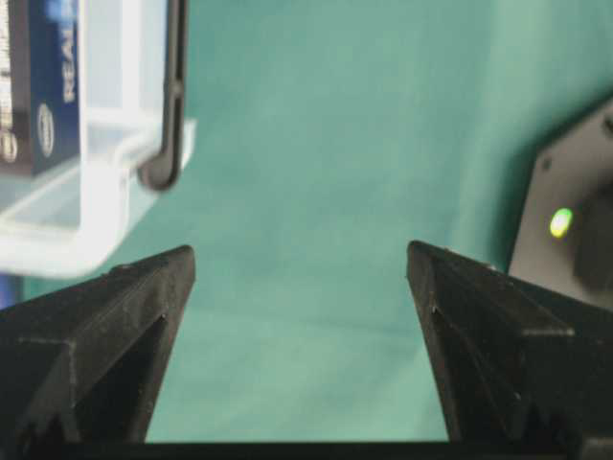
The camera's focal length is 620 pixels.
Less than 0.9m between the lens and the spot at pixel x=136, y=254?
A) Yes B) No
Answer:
A)
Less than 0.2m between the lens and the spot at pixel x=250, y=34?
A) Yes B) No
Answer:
B)
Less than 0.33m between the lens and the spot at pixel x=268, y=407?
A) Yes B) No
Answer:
B)
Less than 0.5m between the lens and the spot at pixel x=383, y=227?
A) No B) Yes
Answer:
B)
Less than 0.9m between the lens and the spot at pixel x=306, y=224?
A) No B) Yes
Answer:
B)
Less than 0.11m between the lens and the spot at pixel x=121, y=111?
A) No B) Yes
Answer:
A)
